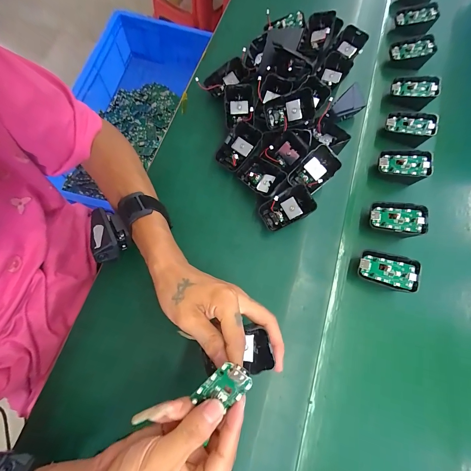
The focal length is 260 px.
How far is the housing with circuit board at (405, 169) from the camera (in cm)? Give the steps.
Edges: (376, 168), (432, 167)
Physical span: about 8.4 cm
Span in the image = sqrt((432 - 376)^2 + (168 - 167)^2) = 56 px
Depth = focal length * physical span / span in the image = 260 * 8.4 / 56 = 39.0 cm
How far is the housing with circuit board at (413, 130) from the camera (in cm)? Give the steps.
Edges: (381, 129), (436, 133)
Physical span: about 8.9 cm
Span in the image = sqrt((436 - 381)^2 + (133 - 129)^2) = 55 px
Depth = focal length * physical span / span in the image = 260 * 8.9 / 55 = 42.1 cm
